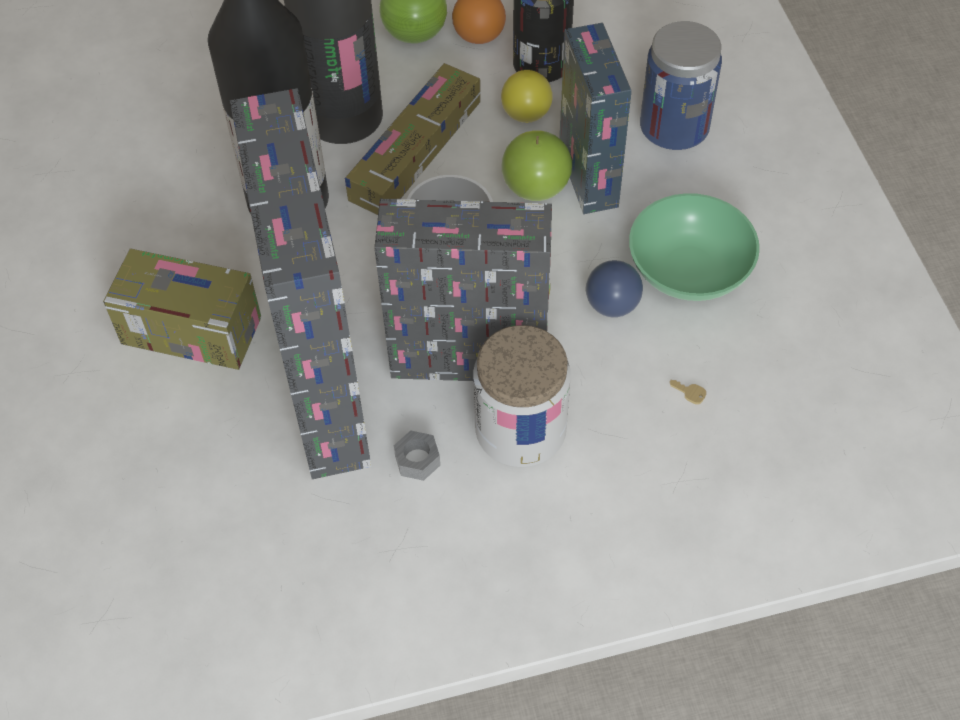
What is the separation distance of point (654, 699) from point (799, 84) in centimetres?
100.5

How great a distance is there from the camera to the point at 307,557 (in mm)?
1237

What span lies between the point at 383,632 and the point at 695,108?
637 mm

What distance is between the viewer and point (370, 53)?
1.43 metres

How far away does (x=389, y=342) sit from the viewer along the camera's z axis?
1.29m

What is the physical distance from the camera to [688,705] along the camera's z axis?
2.10 meters

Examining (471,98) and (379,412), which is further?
(471,98)

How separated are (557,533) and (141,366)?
444 millimetres

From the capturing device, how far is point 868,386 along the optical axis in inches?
52.29

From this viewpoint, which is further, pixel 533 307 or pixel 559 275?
pixel 559 275

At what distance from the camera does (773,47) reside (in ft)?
5.19

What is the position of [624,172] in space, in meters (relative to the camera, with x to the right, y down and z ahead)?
(0.156, -0.202, 1.481)

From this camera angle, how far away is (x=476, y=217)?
118.3cm

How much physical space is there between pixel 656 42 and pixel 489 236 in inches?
14.62

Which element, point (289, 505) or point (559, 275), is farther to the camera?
point (559, 275)

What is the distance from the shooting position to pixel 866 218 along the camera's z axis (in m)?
1.44

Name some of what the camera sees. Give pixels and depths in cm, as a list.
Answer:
- jar (680, 85): 140.9 cm

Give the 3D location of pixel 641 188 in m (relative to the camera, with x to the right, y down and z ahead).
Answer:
(0.173, -0.183, 1.469)
